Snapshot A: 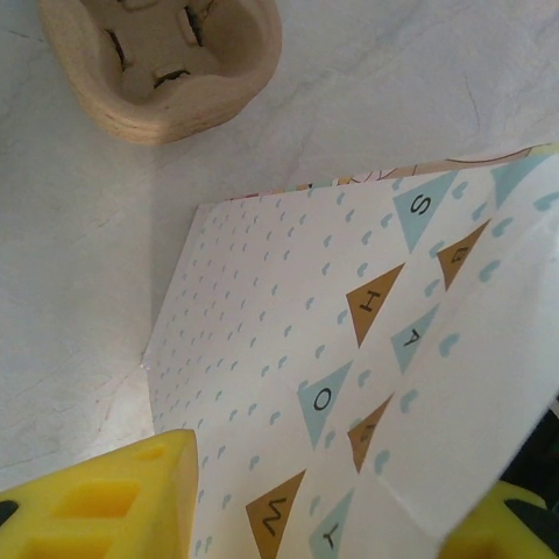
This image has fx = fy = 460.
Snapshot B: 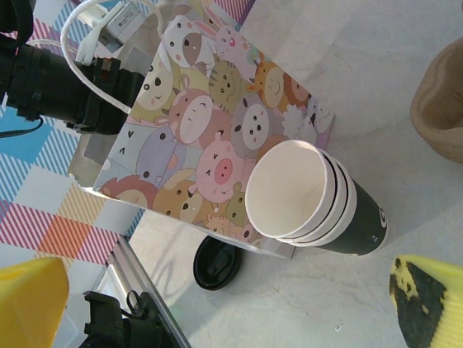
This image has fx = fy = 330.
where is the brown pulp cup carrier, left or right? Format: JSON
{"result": "right"}
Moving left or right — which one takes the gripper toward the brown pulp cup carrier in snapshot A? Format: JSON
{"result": "left"}
